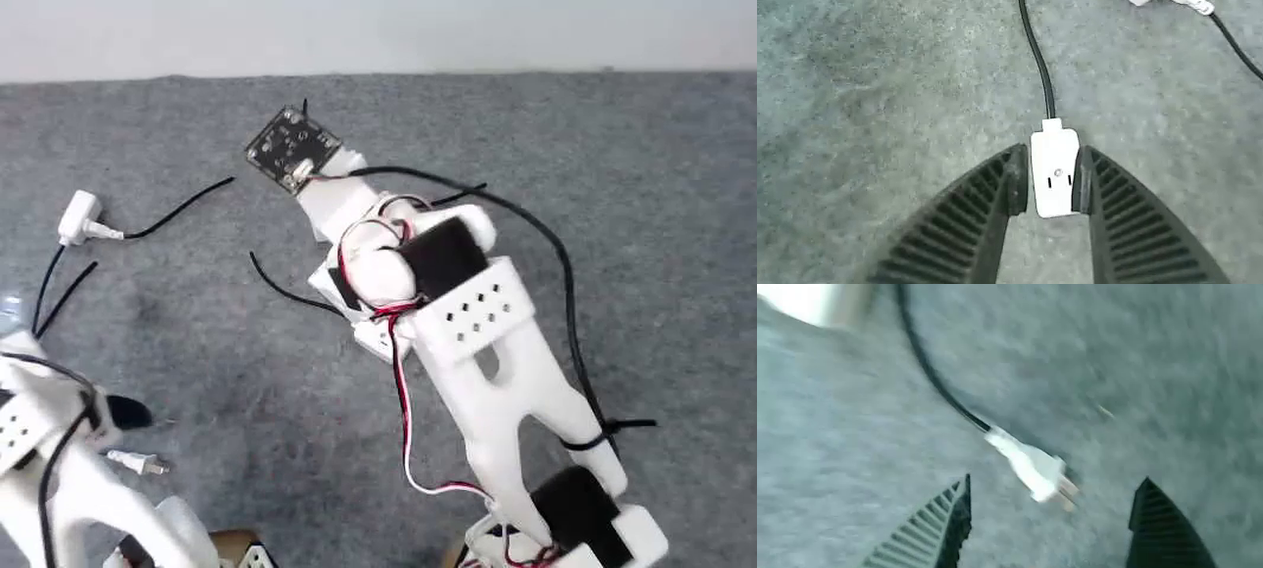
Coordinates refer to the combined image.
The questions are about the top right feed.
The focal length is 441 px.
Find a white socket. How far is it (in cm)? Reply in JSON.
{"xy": [1055, 188], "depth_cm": 25.9}
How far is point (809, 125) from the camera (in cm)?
25.6
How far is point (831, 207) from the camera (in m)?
0.255
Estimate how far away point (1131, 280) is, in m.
0.085
